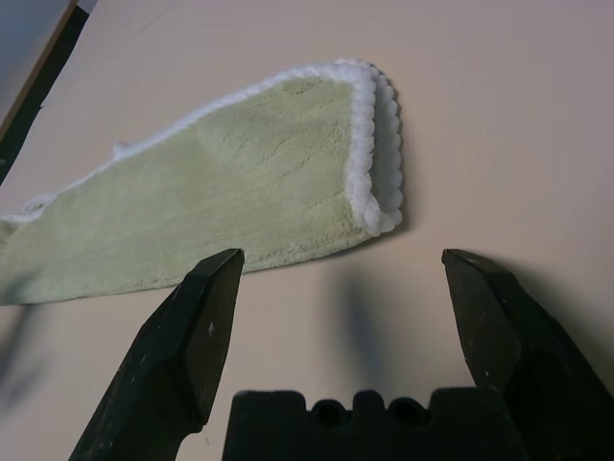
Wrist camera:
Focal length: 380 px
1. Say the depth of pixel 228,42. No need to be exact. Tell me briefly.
32 centimeters, roughly.
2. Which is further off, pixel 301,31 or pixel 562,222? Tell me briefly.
It would be pixel 301,31.
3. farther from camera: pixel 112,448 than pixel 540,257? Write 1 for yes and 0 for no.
0
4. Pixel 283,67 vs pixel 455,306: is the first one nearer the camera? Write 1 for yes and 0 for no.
0
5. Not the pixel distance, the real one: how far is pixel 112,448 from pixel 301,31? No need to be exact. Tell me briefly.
It's about 26 centimeters.
